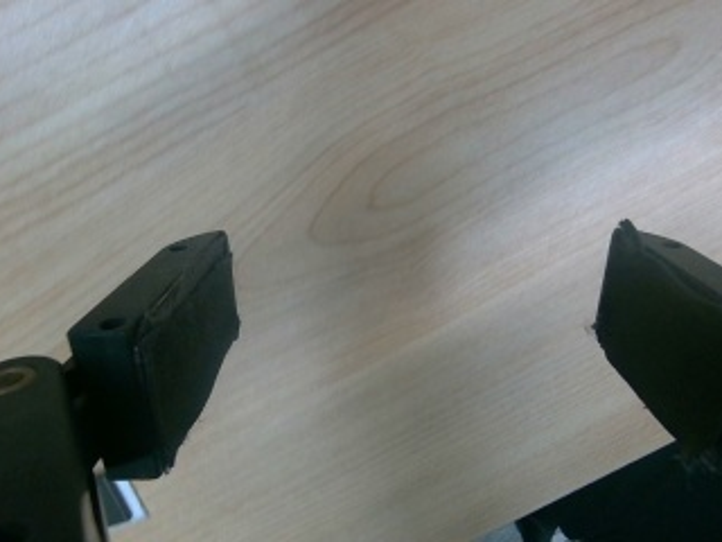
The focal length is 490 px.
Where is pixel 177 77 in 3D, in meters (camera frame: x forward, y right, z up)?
(0.143, -0.053, 0.056)

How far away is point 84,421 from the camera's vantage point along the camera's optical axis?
7.2 centimetres

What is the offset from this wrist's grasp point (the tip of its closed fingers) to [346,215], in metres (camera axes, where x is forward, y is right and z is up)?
(0.041, -0.020, 0.024)

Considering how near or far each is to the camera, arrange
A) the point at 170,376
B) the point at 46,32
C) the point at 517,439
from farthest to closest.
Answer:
the point at 517,439 → the point at 46,32 → the point at 170,376

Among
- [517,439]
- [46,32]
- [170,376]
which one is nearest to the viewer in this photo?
[170,376]

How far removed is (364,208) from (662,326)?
0.301 ft

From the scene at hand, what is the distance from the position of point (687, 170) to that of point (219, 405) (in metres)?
0.17

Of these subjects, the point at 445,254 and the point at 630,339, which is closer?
the point at 630,339

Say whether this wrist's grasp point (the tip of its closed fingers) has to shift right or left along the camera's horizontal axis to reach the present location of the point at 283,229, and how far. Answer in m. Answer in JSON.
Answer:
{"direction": "left", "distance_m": 0.040}

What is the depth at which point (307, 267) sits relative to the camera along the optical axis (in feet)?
0.51

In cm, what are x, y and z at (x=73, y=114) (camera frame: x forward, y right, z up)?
(14.6, -8.4, 4.6)

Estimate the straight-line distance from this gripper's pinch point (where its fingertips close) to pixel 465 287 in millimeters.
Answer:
50

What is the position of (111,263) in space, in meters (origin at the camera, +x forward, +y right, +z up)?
(0.157, -0.078, 0.002)

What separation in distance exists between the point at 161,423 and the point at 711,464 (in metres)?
0.08

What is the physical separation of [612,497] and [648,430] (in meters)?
0.03

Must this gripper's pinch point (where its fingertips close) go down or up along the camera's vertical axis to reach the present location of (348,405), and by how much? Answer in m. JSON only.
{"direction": "down", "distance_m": 0.040}

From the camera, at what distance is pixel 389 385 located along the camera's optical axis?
0.17 m

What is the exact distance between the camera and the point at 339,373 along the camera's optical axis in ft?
0.54

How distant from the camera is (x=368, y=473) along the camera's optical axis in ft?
0.57

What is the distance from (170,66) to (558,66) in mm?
114

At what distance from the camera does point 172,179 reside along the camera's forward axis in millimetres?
150

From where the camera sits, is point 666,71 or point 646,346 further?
point 666,71

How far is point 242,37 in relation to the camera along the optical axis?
0.461 feet

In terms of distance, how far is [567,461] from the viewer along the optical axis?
0.17 metres

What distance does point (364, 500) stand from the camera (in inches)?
6.95

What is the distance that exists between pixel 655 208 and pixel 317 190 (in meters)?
0.11
